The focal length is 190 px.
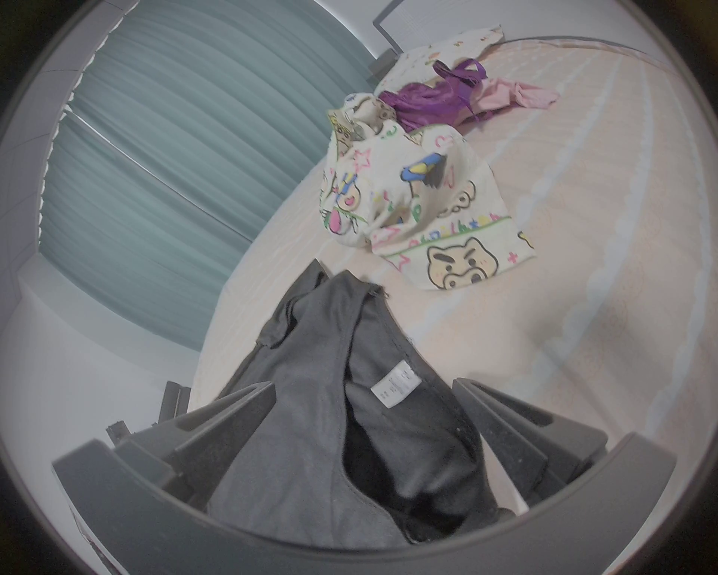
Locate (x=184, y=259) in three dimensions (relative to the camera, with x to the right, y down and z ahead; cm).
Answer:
(-150.8, -24.6, 132.3)

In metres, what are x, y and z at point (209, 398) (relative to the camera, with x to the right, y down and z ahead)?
(-0.419, 0.311, 0.415)

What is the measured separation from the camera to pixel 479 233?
129 mm

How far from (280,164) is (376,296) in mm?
1488

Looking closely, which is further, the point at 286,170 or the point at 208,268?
the point at 208,268

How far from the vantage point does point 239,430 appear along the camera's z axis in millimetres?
57

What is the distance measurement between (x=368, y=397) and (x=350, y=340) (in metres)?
0.053

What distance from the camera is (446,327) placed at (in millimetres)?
129

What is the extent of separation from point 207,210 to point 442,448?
176.7 centimetres

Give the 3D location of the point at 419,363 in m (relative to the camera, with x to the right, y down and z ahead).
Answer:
(0.043, 0.053, 0.127)

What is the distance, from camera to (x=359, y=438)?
118 millimetres

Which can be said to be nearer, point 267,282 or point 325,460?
point 325,460

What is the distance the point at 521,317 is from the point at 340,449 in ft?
0.499

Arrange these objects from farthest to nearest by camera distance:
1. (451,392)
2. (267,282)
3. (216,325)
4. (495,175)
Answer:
1. (216,325)
2. (267,282)
3. (495,175)
4. (451,392)

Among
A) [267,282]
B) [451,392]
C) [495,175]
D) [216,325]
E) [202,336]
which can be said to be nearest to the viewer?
[451,392]

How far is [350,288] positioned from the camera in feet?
0.608

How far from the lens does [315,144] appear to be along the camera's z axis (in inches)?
47.36

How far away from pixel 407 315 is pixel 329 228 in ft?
0.385

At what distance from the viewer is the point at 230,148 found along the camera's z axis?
1.013 metres

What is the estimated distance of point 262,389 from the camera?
0.255 feet

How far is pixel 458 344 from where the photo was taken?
118mm

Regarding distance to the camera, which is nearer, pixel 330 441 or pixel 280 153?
pixel 330 441

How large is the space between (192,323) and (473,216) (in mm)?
2496
